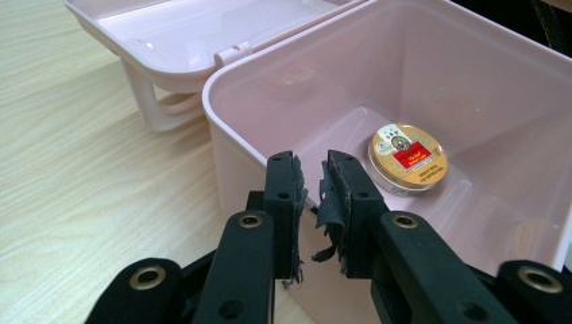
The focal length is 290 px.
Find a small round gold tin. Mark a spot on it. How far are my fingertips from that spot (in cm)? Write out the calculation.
Where the fingertips would meet: pixel (310, 181), depth ≈ 11.4 cm
Small round gold tin: pixel (408, 158), depth ≈ 26.3 cm
Ahead = object depth − fingertip depth = 26.3 − 11.4 = 14.9 cm
Right of the fingertips ≈ 10.0 cm
Down from the fingertips ≈ -1.1 cm
Straight-line distance = √(ahead² + right² + down²) = √(14.9² + 10.0² + (-1.1)²) = 18.0 cm
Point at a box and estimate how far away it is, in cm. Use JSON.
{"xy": [408, 62], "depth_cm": 27.0}
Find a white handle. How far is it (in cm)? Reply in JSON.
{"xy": [163, 118], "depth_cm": 25.3}
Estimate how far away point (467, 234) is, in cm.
25.2
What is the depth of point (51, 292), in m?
0.189
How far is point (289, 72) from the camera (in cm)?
19.3
